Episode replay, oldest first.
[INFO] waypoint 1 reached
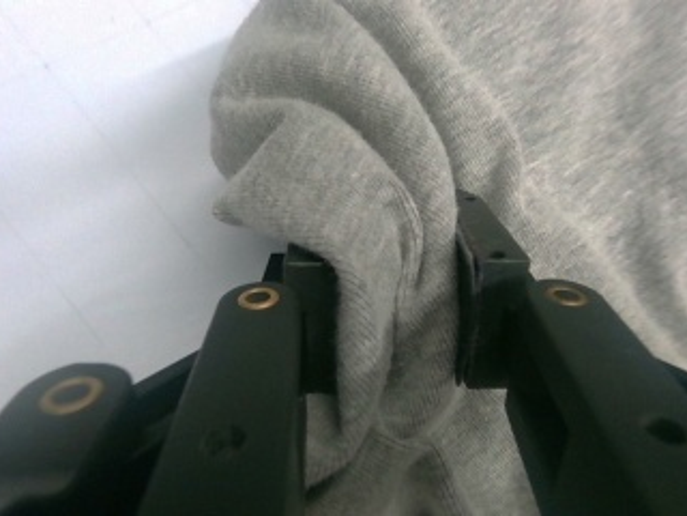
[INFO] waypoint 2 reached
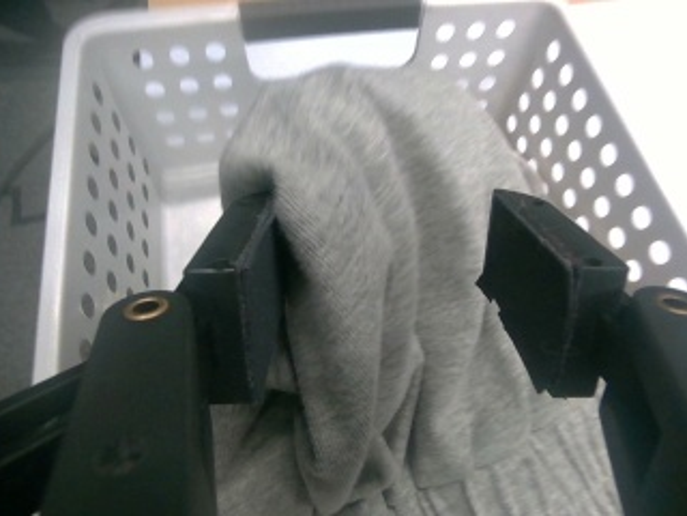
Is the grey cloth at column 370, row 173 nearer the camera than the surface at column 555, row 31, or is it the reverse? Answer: Of the grey cloth at column 370, row 173 and the surface at column 555, row 31, nearest the camera position is the grey cloth at column 370, row 173.
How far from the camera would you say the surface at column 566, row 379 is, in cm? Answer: Looking through the camera, the surface at column 566, row 379 is about 8.4 cm away.
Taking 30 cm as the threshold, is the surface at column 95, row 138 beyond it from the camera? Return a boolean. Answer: False
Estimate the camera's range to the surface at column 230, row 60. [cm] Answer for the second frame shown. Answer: Measured from the camera, the surface at column 230, row 60 is 20.6 cm away.
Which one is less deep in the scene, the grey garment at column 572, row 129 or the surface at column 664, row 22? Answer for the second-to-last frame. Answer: Of the surface at column 664, row 22 and the grey garment at column 572, row 129, the one nearer the lens is the grey garment at column 572, row 129.
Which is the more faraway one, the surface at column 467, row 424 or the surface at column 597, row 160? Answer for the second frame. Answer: In terms of distance to the camera, between the surface at column 467, row 424 and the surface at column 597, row 160 the larger belongs to the surface at column 597, row 160.
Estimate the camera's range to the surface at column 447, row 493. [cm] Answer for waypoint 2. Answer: Measured from the camera, the surface at column 447, row 493 is 17.0 cm away.
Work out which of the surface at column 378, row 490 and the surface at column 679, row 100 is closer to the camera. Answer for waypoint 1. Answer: Of the two, the surface at column 378, row 490 and the surface at column 679, row 100, the one nearest the camera is the surface at column 378, row 490.
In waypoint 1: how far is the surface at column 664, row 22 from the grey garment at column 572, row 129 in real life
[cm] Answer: The Euclidean distance from the grey garment at column 572, row 129 to the surface at column 664, row 22 measures 8.6 cm.
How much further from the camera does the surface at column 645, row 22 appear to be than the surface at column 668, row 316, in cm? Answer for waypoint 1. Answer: How much farther the surface at column 645, row 22 is than the surface at column 668, row 316 from the camera: 3.3 cm.
